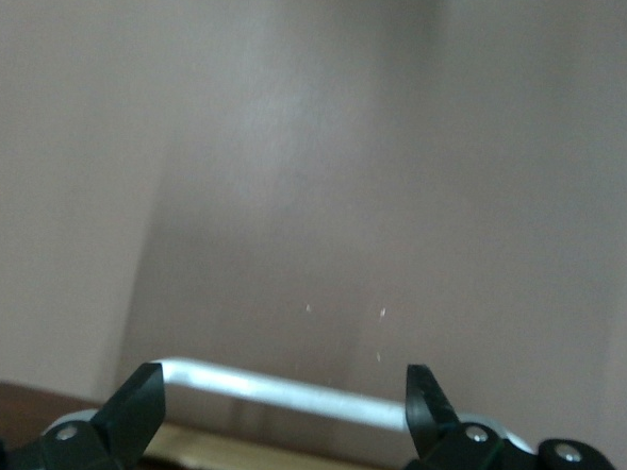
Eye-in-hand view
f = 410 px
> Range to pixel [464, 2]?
Pixel [464, 2] appears at a camera distance of 317mm.
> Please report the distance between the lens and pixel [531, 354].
Pixel [531, 354] lies at roughly 300mm from the camera.
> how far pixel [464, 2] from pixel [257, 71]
Measured in 3D, the distance from pixel [464, 2] to pixel [257, 71] is 170mm.
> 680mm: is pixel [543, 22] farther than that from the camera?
No.
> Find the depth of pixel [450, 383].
The distance from the camera to pixel [450, 383] is 300mm.
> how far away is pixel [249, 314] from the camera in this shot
The distance between the camera and pixel [249, 314] comes out to 307mm.
